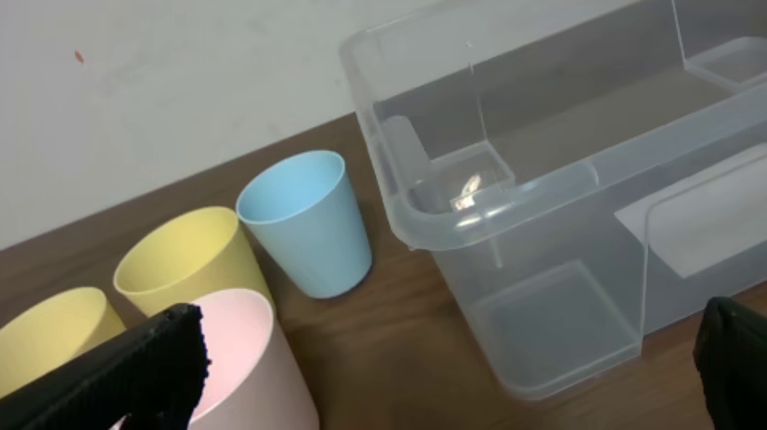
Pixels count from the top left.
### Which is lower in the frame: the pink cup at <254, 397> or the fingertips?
The pink cup at <254, 397>

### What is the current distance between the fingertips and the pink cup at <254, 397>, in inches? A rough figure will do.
Approximately 6 in

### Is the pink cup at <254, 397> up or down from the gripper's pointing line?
Down

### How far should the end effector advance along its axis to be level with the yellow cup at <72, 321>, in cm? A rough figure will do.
Approximately 16 cm

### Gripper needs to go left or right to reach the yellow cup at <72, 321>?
Left

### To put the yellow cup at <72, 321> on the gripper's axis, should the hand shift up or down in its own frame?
Down

